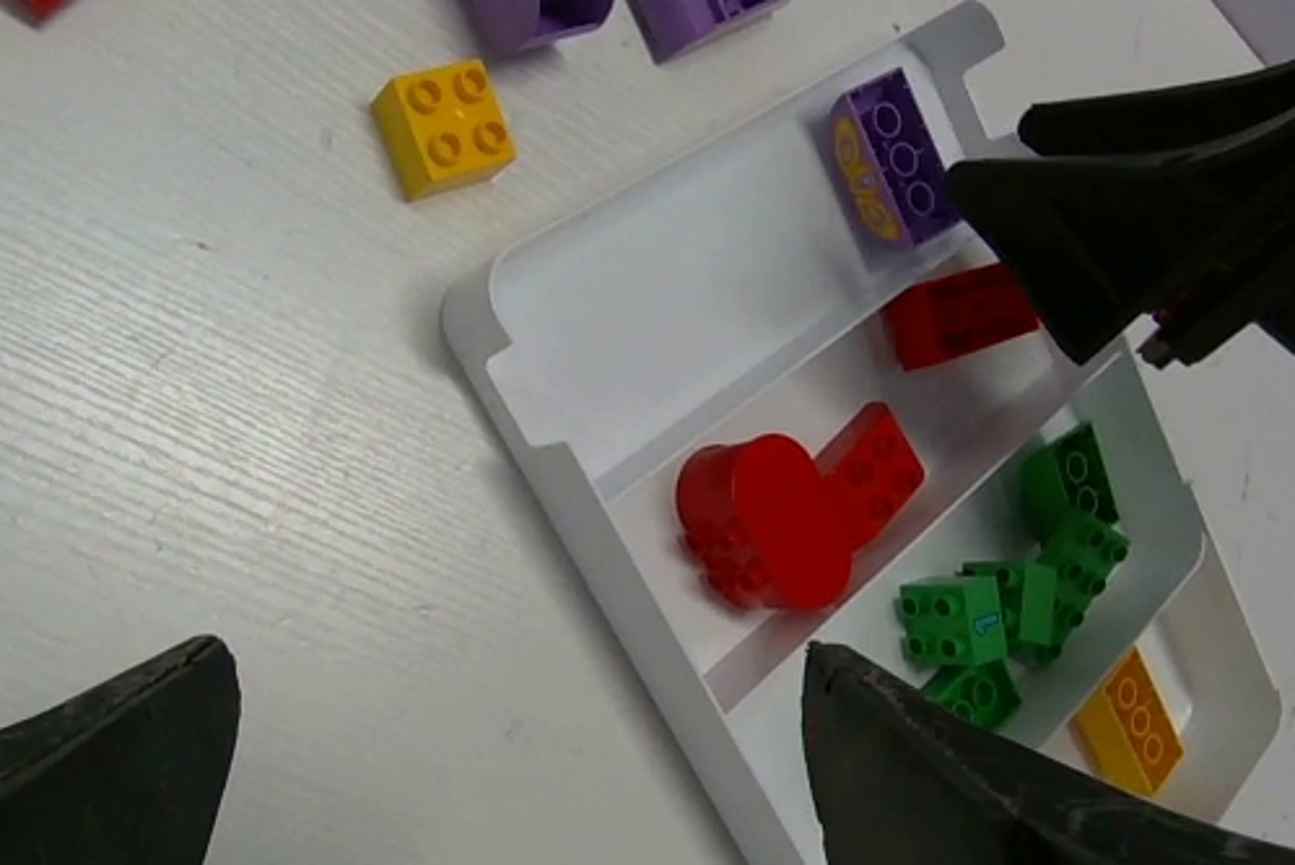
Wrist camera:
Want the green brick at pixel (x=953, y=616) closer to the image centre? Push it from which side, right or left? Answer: Right.
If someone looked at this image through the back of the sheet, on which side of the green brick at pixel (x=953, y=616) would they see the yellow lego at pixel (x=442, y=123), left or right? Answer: Right.
